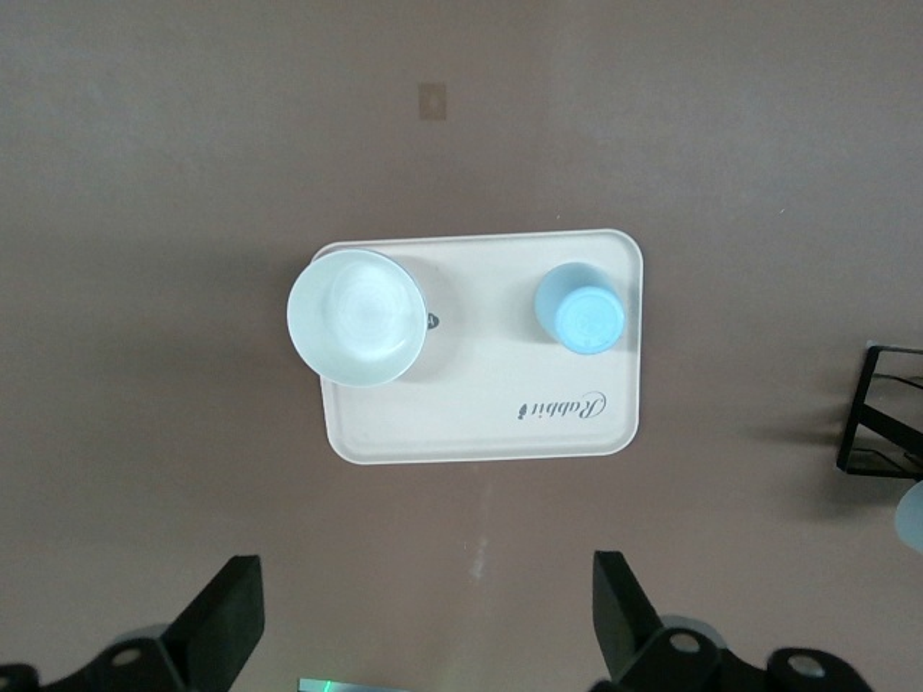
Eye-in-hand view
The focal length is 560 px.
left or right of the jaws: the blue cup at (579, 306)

right

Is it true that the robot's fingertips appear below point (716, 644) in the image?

nope

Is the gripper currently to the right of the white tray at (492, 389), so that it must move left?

nope

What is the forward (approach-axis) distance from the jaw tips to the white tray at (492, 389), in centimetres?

~38.7 cm

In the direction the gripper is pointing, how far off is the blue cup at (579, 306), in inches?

~10.4 in

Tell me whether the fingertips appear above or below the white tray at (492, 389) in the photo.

below

